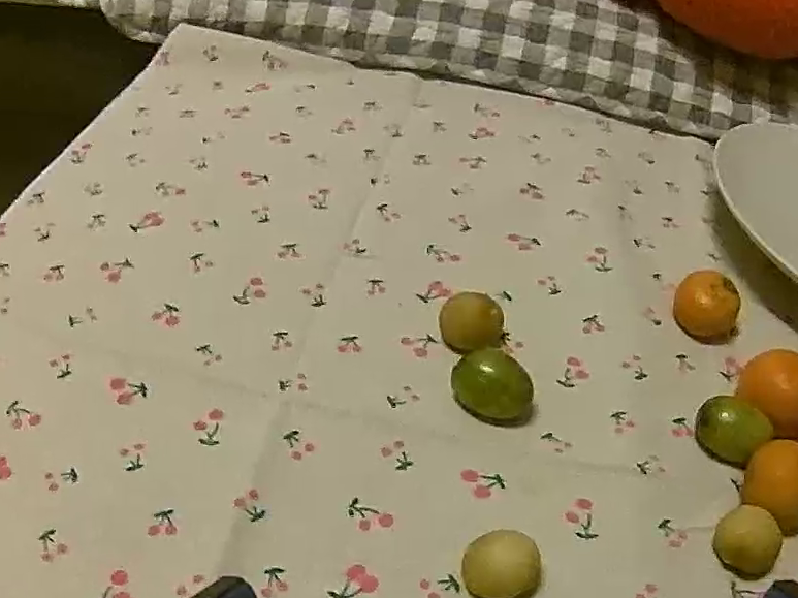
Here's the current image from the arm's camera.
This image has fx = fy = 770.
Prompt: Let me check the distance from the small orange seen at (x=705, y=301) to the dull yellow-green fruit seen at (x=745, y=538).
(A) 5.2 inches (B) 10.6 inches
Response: (A) 5.2 inches

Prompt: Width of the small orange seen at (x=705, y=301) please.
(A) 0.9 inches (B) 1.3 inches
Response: (B) 1.3 inches

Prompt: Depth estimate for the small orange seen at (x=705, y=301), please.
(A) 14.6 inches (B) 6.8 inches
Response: (A) 14.6 inches

